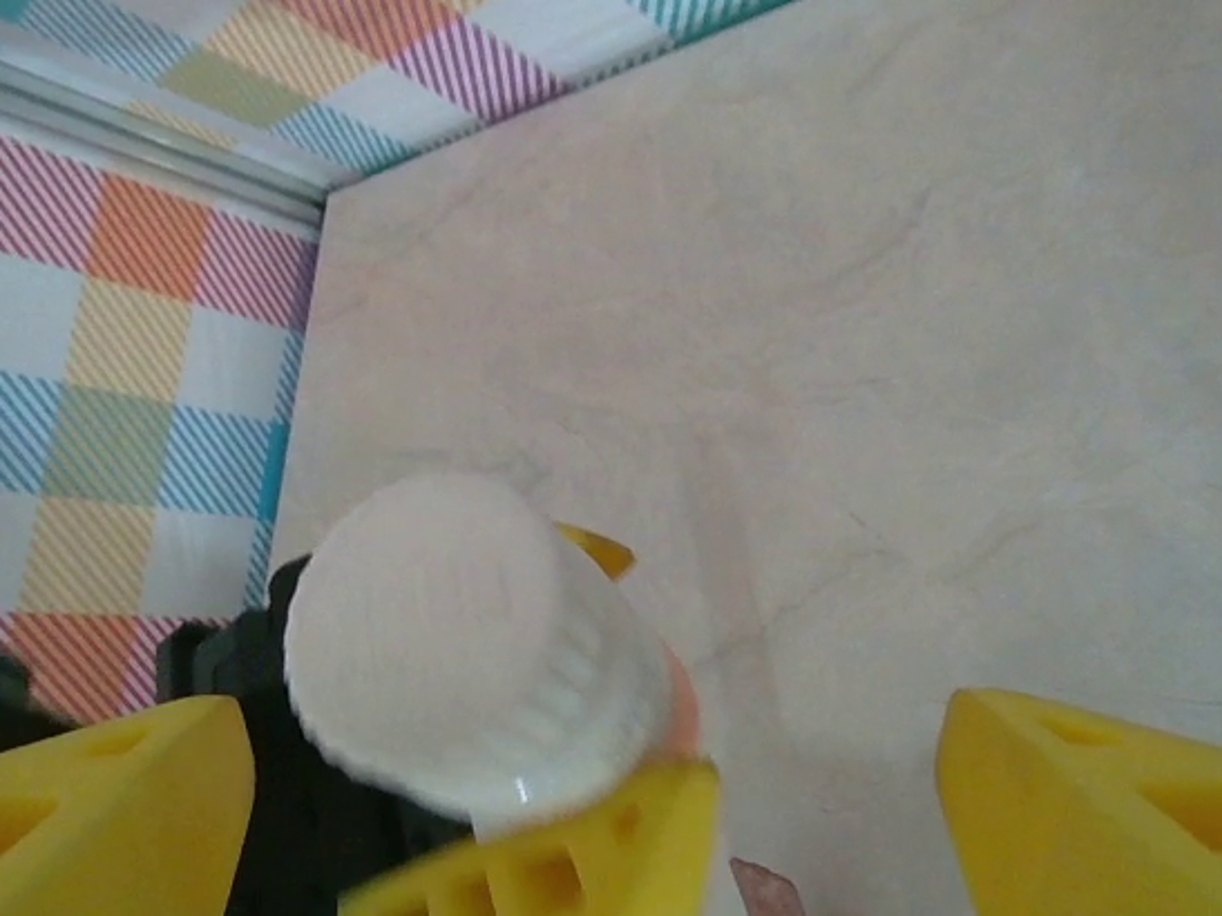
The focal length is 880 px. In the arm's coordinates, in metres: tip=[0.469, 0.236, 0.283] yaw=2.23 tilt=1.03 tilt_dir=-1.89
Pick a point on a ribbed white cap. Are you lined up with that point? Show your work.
Ribbed white cap: pixel (470, 642)
Going straight down, the gripper lands at: (1166, 715)
Gap right in the image ≈ -0.020 m
Gap up in the image ≈ 0.012 m
Image right, in the arm's axes = (cos(yaw), sin(yaw)) = (cos(2.23), sin(2.23)) = (-0.612, 0.790)
Image up, in the arm's axes = (-sin(yaw), cos(yaw)) = (-0.790, -0.612)
Move = gap right · image right + gap up · image up = -0.020 · (-0.612, 0.790) + 0.012 · (-0.790, -0.612) = (0.003, -0.023) m
New position = tip + move = (0.469, 0.236) + (0.003, -0.023) = (0.472, 0.213) m
Distance to move = √(0.003² + (-0.023)²) = 0.023 m
Lined up (within 0.02 m)? 0.023 ≥ 0.02, so no
